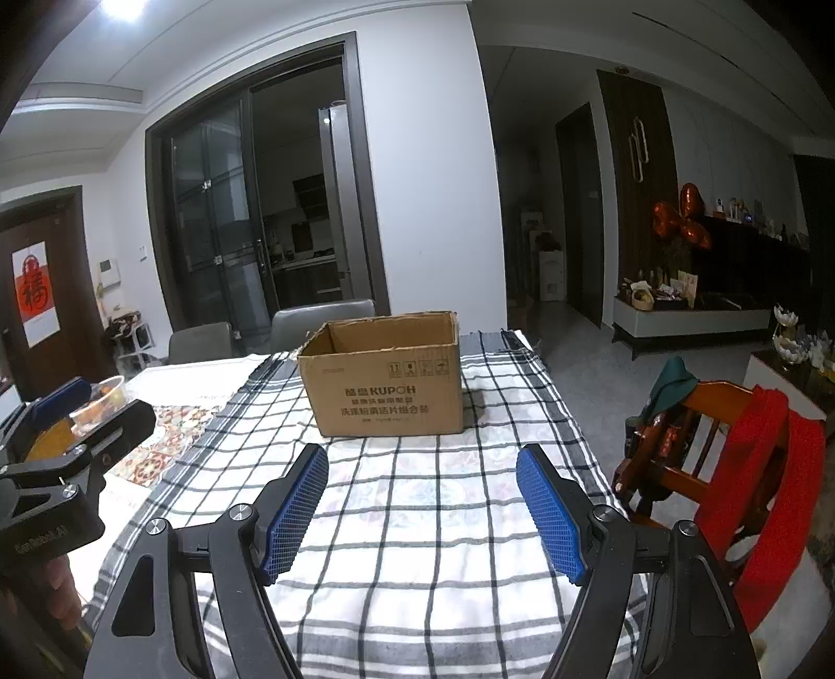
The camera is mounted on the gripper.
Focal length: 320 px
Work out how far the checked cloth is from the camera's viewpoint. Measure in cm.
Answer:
About 28.0 cm.
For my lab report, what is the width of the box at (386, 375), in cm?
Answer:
Maybe 23.0 cm.
